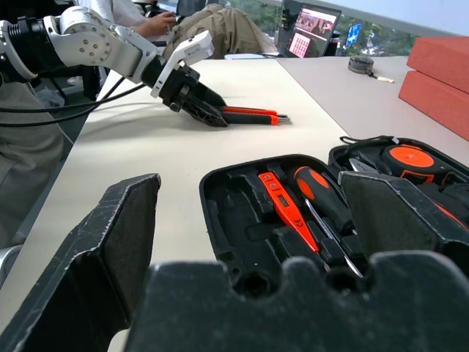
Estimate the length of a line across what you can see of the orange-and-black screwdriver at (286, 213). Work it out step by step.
True size ~ 1.9 cm
Edges: (280, 218), (297, 207)
Apparent size = sqrt((297 - 280)**2 + (218 - 207)**2) = 20 px
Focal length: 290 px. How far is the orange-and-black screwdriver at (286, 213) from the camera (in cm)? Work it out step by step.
Depth = focal length * true size / apparent size = 290 * 1.9 / 20 = 27.6 cm
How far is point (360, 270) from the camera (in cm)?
22.0
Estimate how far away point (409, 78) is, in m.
0.52
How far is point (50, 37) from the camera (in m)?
0.33
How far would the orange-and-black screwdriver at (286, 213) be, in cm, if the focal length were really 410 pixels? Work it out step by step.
Depth = focal length * true size / apparent size = 410 * 1.9 / 20 = 39.0 cm
